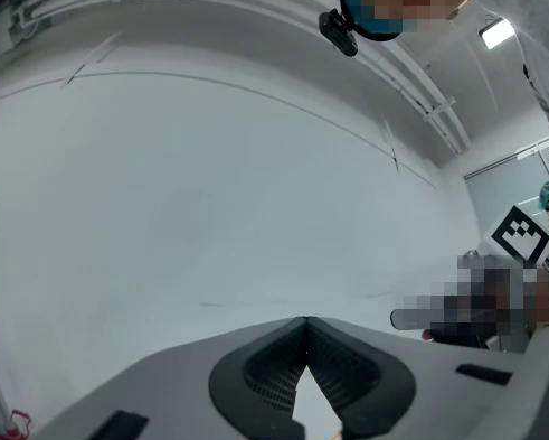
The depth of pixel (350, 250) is 29.9 inches.
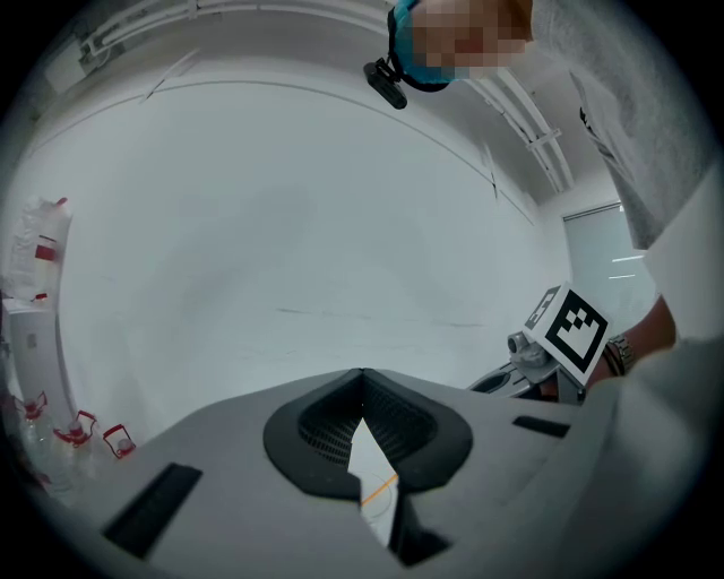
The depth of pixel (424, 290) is 27.6 inches.
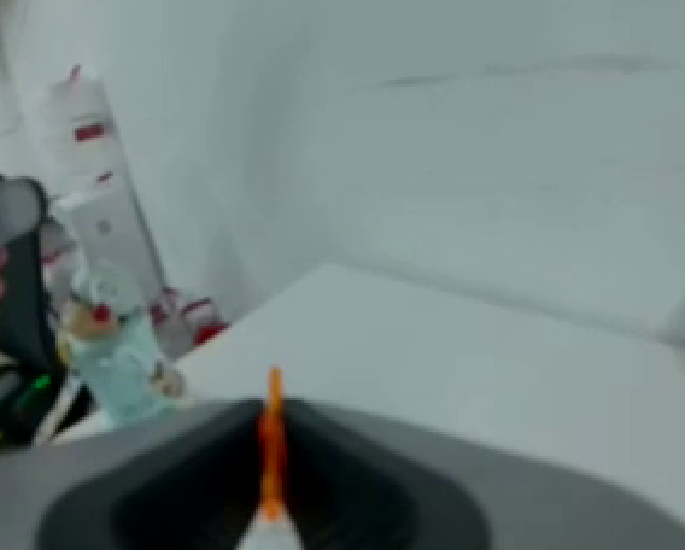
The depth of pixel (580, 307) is 18.1 inches.
